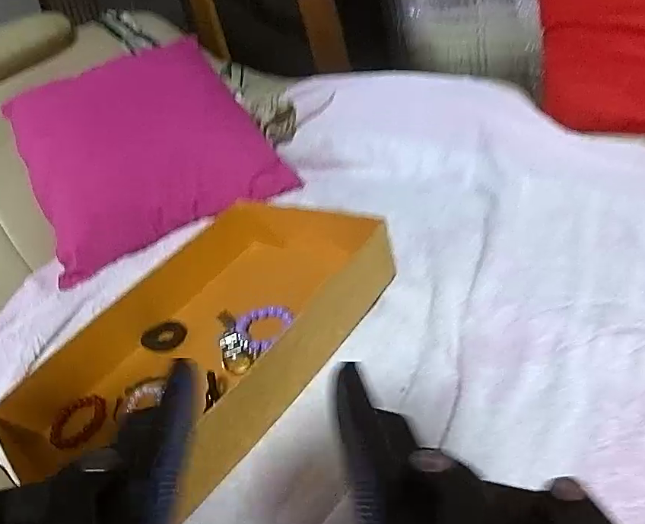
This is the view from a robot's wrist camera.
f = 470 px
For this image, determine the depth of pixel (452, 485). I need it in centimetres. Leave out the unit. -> 7.6
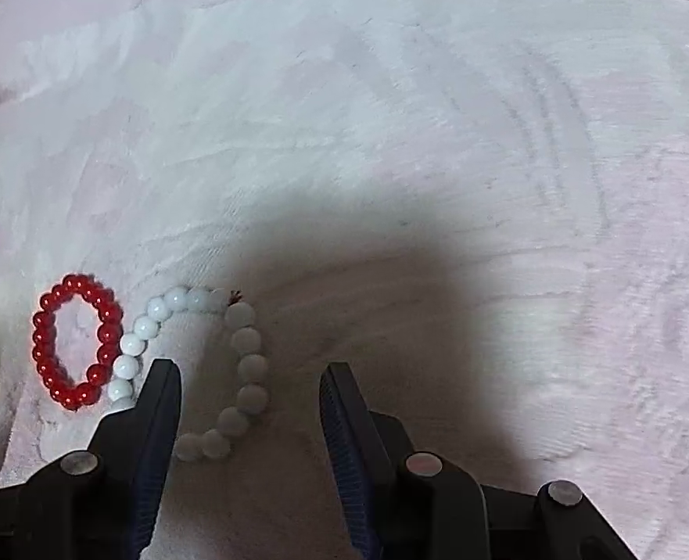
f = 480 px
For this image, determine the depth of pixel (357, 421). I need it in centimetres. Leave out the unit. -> 9.7
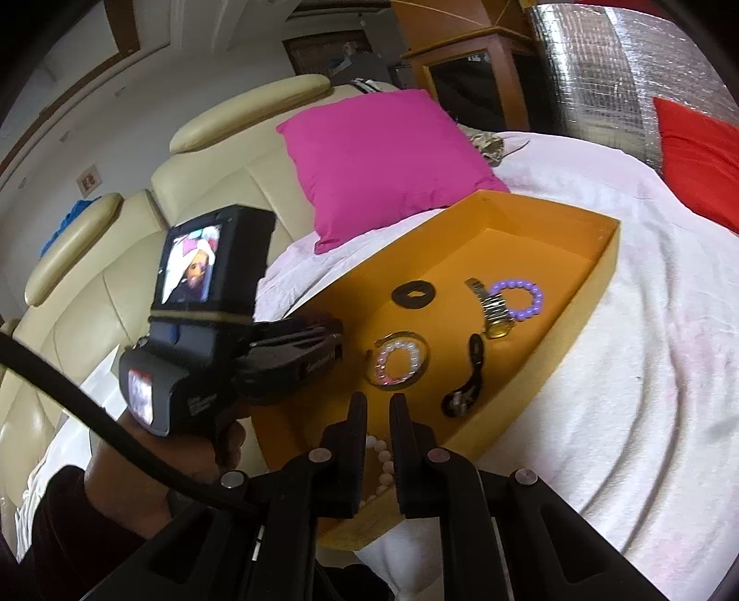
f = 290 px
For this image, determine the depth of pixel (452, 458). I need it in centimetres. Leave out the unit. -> 7.7
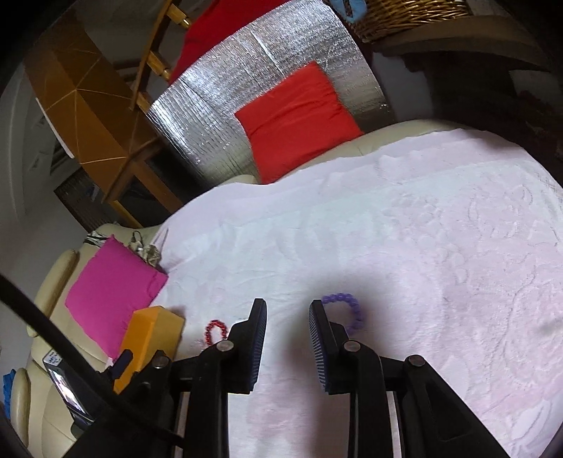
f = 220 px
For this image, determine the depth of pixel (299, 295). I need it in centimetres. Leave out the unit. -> 28.2
